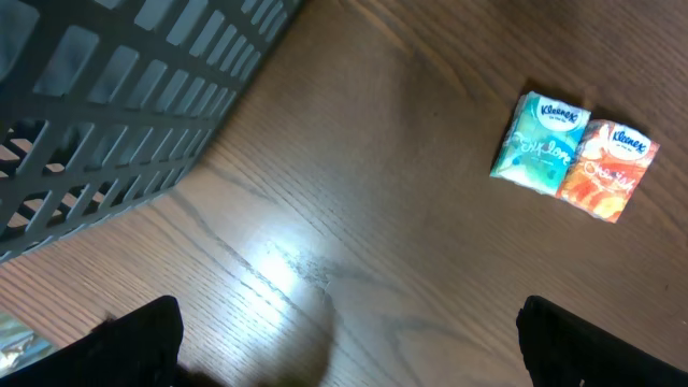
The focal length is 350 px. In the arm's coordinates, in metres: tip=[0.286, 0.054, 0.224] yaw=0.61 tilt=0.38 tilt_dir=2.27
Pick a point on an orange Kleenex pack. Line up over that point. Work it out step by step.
Orange Kleenex pack: pixel (617, 152)
Where the gripper would land: (355, 210)
Offset right in the image ~ 0.211 m
Offset up in the image ~ 0.055 m
Image right, in the arm's axes = (cos(yaw), sin(yaw)) = (cos(0.61), sin(0.61)) = (0.820, 0.573)
Image up, in the arm's axes = (-sin(yaw), cos(yaw)) = (-0.573, 0.820)
Move = offset right * image right + offset up * image up = 0.211 * (0.820, 0.573) + 0.055 * (-0.573, 0.820) = (0.142, 0.166) m
Target = tip + move = (0.286, 0.054) + (0.142, 0.166) = (0.428, 0.220) m
Length of the move = sqrt(0.142**2 + 0.166**2) = 0.218 m
Already lined up (within 0.02 m)? 0.218 >= 0.02, so no
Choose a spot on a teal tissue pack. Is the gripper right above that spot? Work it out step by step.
Teal tissue pack: pixel (535, 157)
Where the gripper would land: (355, 210)
Offset right in the image ~ 0.147 m
Offset up in the image ~ 0.050 m
Image right, in the arm's axes = (cos(yaw), sin(yaw)) = (cos(0.61), sin(0.61)) = (0.820, 0.573)
Image up, in the arm's axes = (-sin(yaw), cos(yaw)) = (-0.573, 0.820)
Move = offset right * image right + offset up * image up = 0.147 * (0.820, 0.573) + 0.050 * (-0.573, 0.820) = (0.092, 0.125) m
Target = tip + move = (0.286, 0.054) + (0.092, 0.125) = (0.378, 0.179) m
Length of the move = sqrt(0.092**2 + 0.125**2) = 0.155 m
Lined up (within 0.02 m)? 0.155 >= 0.02, so no
